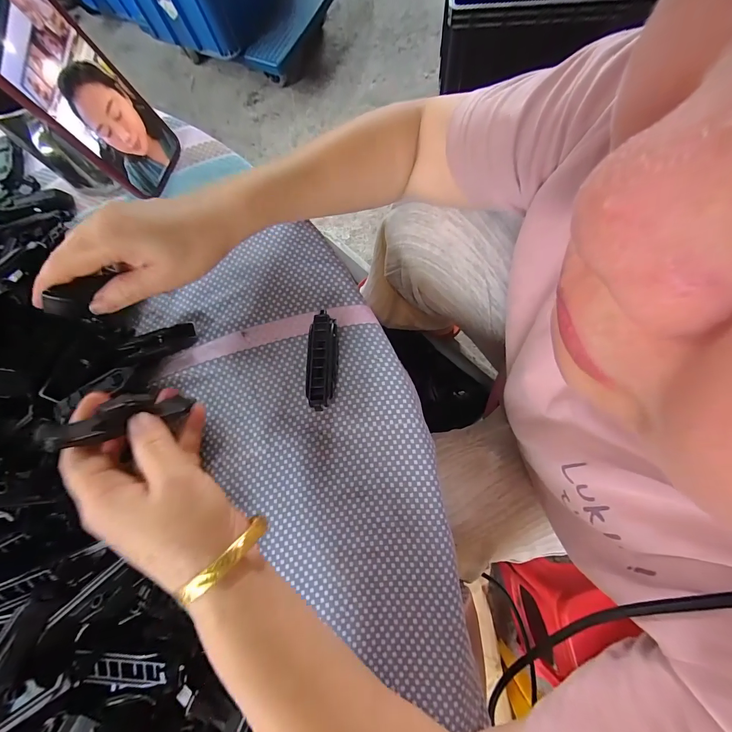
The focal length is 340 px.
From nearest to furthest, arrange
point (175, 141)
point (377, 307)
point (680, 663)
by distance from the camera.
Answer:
point (680, 663) → point (175, 141) → point (377, 307)

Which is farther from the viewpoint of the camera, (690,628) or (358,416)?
(358,416)

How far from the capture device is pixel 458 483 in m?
0.315

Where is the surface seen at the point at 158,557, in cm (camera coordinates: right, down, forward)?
(-9.8, 9.0, 16.2)

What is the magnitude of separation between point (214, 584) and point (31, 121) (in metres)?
0.371

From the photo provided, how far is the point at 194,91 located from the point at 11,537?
1893 millimetres

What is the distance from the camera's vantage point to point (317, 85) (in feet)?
4.658

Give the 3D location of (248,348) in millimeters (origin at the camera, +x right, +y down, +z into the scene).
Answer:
(-102, -15, 296)

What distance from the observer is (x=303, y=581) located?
24.8cm

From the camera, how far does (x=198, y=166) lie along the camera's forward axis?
347 millimetres

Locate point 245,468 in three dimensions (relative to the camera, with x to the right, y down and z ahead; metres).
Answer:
(-0.096, 0.082, 0.273)

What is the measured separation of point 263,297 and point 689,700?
346 millimetres

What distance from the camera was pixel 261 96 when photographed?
1.442 metres

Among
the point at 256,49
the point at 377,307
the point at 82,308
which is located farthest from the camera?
the point at 256,49

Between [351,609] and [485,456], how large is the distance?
0.190m

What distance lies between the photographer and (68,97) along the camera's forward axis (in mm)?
266

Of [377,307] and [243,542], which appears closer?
[243,542]

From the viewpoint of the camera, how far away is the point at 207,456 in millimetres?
278

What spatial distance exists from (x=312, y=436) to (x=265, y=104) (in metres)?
1.677

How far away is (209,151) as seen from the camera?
1.150 ft

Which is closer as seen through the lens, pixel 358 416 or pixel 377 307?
pixel 358 416

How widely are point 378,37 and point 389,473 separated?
6.367 ft

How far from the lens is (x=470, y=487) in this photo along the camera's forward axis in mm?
316
